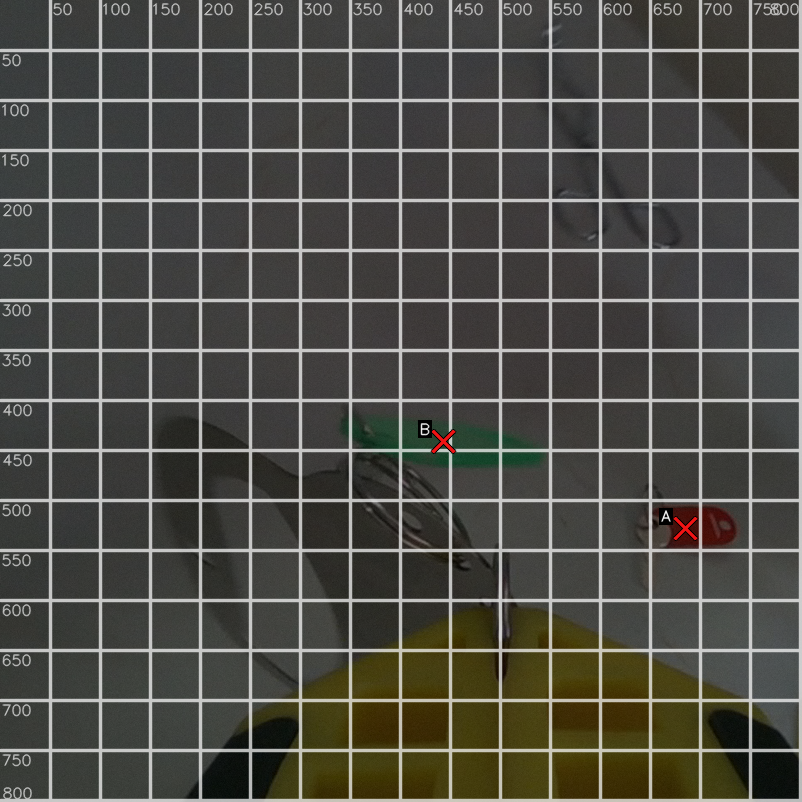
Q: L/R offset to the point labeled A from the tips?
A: Right 0.095 m
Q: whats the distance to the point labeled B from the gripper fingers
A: 0.223 m
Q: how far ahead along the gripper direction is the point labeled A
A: 0.206 m
